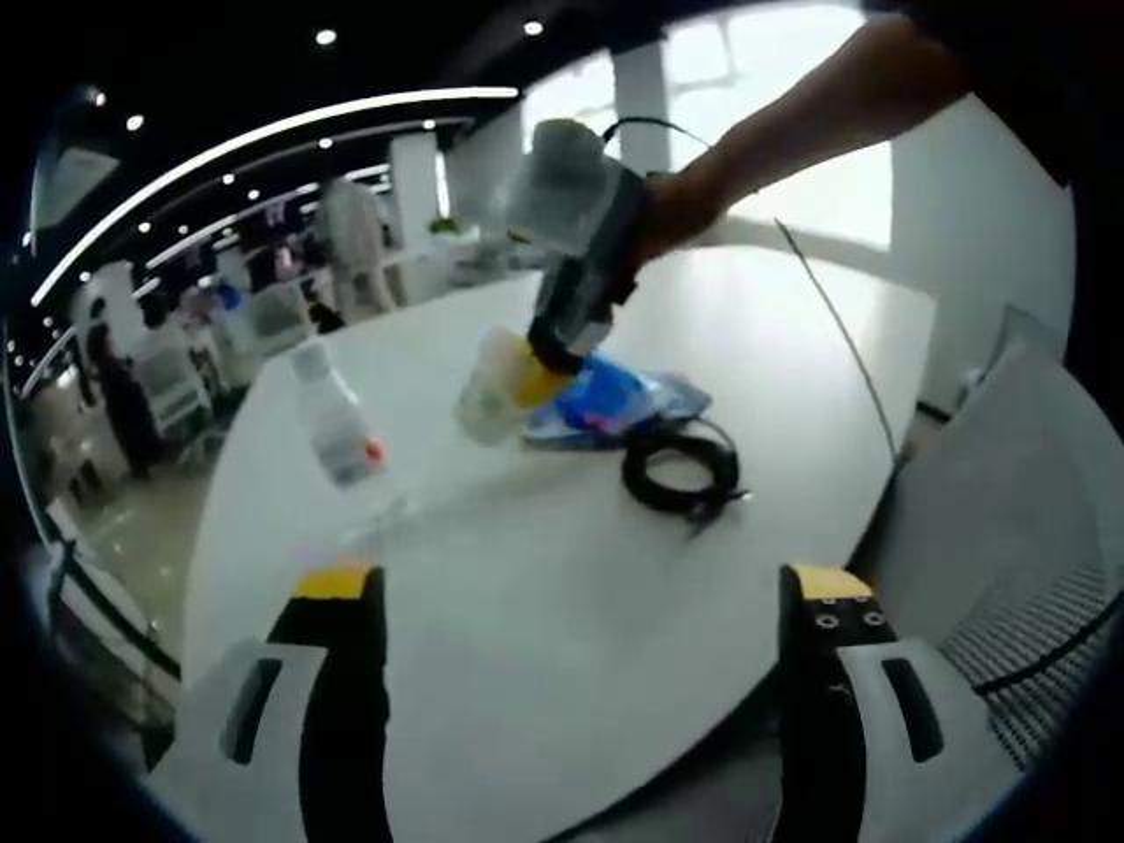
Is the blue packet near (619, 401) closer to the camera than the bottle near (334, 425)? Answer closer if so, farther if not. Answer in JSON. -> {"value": "farther"}
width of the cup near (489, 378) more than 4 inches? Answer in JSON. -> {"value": false}
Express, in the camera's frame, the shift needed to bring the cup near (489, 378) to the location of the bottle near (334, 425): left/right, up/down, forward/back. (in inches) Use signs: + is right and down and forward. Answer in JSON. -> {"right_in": -4.4, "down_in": 1.4, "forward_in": -1.9}
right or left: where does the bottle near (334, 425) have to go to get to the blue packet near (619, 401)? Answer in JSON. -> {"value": "right"}
